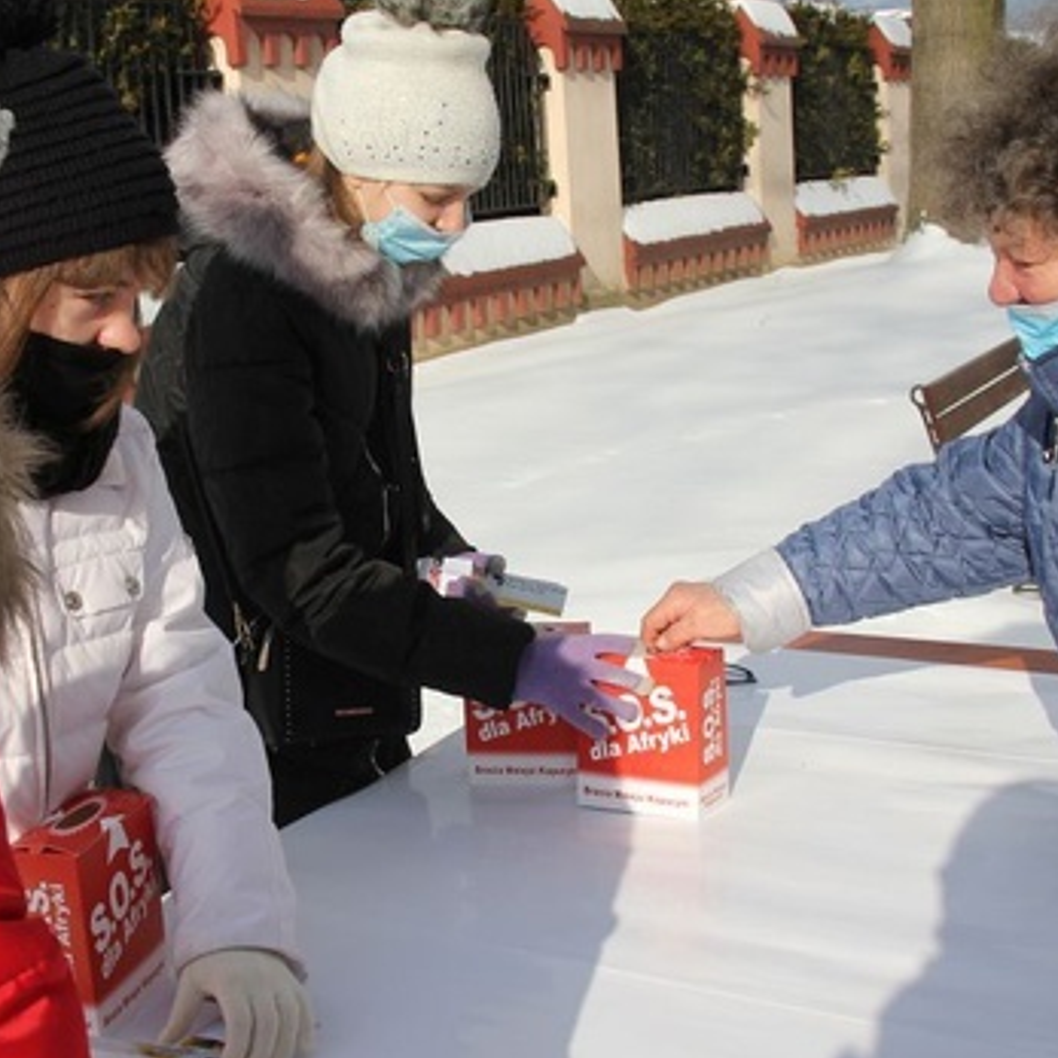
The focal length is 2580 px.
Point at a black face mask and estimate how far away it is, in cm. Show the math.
Location: (71, 407)
Edge pixels: (68, 343), (74, 489)
Size in pixels = √((74 − 68)² + (489 − 343)²) = 146 px
True size ≈ 13.9 cm
Distance = focal length × true size / size in pixels = 2580 × 13.9 / 146 = 245.6 cm
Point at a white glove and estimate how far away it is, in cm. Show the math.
Location: (248, 1007)
Edge pixels: (184, 968), (309, 1047)
Size in pixels = √((309 − 184)² + (1047 − 968)²) = 148 px
True size ≈ 13.4 cm
Distance = focal length × true size / size in pixels = 2580 × 13.4 / 148 = 233.6 cm
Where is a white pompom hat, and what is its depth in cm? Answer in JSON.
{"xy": [413, 71], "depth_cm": 320.6}
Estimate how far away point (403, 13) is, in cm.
336.6
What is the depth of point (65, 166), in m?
2.483
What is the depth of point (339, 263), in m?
2.970
